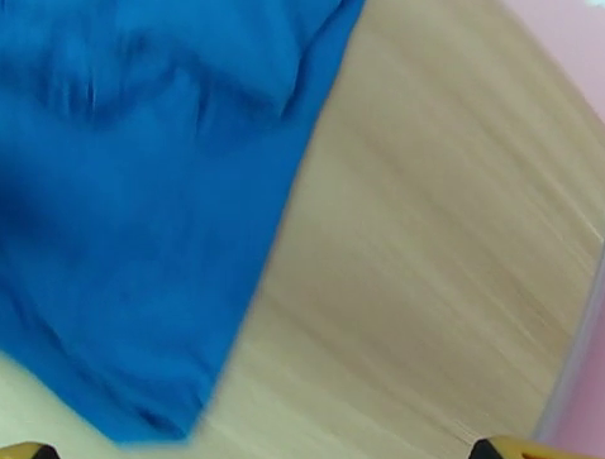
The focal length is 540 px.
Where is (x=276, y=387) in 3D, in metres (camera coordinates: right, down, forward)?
(-0.015, 0.101, 0.330)

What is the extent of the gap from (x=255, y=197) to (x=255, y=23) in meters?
0.135

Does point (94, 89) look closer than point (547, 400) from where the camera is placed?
Yes

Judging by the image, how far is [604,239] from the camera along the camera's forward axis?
0.502 metres

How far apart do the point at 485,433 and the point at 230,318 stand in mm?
233

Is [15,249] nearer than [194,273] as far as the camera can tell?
Yes

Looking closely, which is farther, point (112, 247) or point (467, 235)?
point (467, 235)

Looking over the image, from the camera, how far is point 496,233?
17.01 inches

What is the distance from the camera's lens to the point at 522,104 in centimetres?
48.2

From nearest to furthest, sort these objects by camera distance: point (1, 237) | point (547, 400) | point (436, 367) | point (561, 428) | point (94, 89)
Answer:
1. point (1, 237)
2. point (94, 89)
3. point (436, 367)
4. point (547, 400)
5. point (561, 428)

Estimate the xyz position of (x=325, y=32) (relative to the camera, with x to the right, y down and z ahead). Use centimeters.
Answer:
(2.0, -15.4, 39.9)

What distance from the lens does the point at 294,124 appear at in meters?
0.371

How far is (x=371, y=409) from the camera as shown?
35.4 cm

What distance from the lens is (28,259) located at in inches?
11.08

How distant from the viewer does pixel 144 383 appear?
0.296m

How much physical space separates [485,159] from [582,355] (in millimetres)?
245

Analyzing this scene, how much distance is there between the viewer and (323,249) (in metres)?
0.363

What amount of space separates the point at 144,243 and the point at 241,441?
0.138 meters

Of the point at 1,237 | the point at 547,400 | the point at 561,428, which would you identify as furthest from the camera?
the point at 561,428

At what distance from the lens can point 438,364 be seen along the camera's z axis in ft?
1.258

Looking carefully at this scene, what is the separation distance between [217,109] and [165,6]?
0.289 feet

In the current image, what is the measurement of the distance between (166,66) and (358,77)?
0.494 feet

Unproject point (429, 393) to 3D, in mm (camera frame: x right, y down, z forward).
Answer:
(96, 122, 376)
